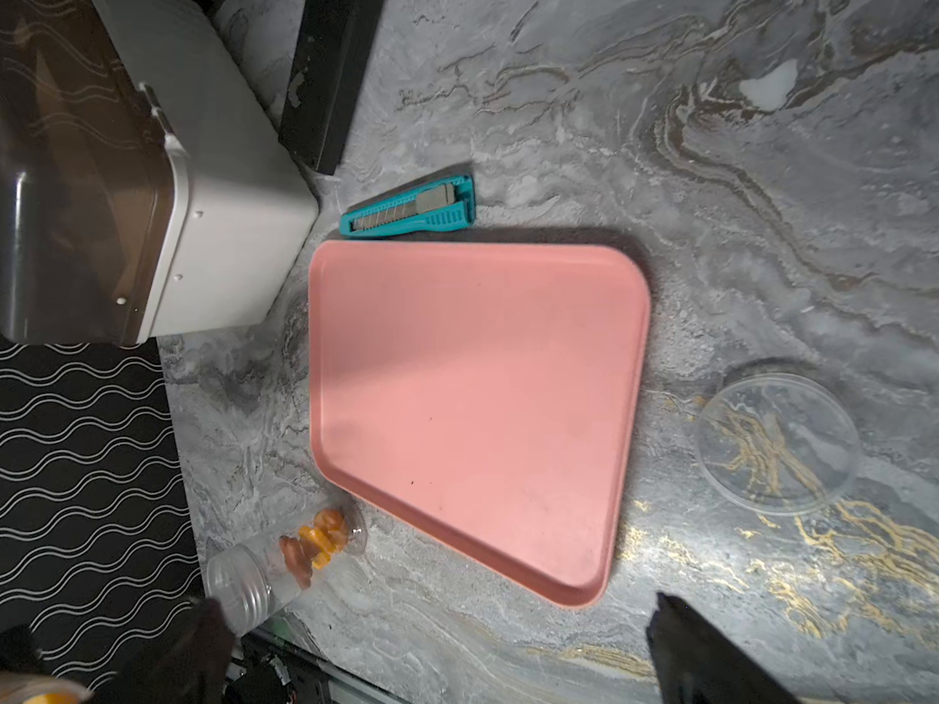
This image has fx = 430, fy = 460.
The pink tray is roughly 22.3 cm across.
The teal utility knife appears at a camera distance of 33.0 cm.
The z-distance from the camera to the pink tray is 32.1 cm.
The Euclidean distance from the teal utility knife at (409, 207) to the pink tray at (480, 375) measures 13.1 cm.
